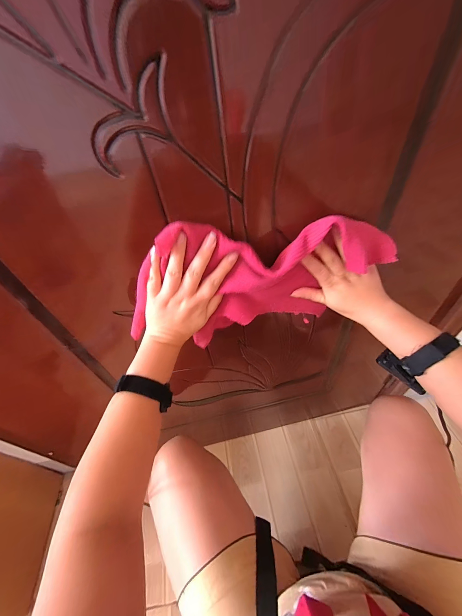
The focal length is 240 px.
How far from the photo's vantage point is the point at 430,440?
401mm

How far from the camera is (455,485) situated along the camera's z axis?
37.7cm

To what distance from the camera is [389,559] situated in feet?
1.236

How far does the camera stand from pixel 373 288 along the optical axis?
1.122 feet

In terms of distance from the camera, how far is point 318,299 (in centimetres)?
36.7

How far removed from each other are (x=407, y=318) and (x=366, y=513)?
353 millimetres

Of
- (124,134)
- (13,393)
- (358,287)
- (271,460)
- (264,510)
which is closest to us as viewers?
(124,134)

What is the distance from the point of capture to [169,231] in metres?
0.251

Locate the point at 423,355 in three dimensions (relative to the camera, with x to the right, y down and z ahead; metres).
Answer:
(0.234, 0.058, 0.294)

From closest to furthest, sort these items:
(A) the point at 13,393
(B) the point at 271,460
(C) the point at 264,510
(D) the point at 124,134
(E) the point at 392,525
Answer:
(D) the point at 124,134 → (E) the point at 392,525 → (A) the point at 13,393 → (C) the point at 264,510 → (B) the point at 271,460

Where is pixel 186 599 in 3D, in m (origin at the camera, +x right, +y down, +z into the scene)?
(-0.068, 0.445, 0.369)

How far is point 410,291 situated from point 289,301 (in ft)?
1.195

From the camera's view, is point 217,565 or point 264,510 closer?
point 217,565

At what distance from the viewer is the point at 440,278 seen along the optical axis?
0.493 metres

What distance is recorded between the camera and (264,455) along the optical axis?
0.774 metres

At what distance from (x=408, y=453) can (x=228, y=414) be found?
56.7 centimetres

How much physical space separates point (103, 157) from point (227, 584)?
0.566 m

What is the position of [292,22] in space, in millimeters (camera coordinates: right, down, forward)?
(46, -213, 180)

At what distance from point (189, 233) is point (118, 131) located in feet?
0.338

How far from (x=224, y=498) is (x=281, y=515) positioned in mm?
344

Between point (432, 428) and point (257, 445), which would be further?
point (257, 445)

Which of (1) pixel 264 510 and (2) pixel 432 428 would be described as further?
(1) pixel 264 510

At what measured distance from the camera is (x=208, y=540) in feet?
1.293
